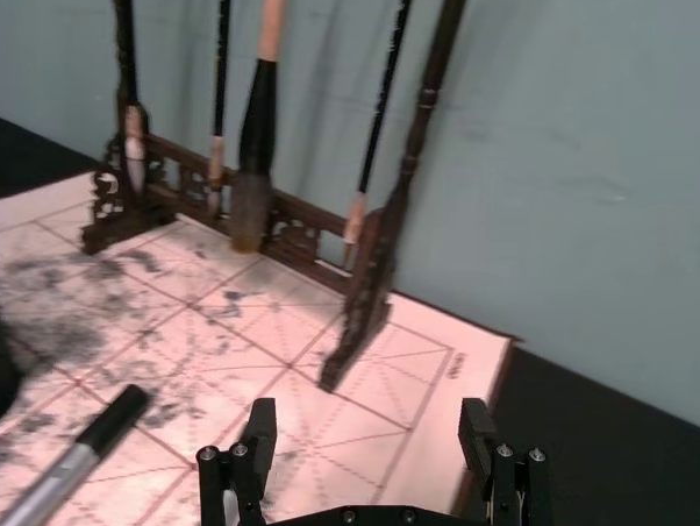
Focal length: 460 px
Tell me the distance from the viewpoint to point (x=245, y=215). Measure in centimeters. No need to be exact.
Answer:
I'd say 32 centimeters.
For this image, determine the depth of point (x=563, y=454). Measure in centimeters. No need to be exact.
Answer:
Close to 31 centimeters.
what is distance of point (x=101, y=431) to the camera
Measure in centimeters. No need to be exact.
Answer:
Close to 25 centimeters.
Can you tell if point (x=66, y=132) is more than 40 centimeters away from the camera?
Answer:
yes
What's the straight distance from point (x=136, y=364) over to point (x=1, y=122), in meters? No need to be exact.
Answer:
Estimated: 0.49 meters.
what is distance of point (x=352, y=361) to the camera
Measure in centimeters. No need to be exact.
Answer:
Somewhere near 34 centimeters.
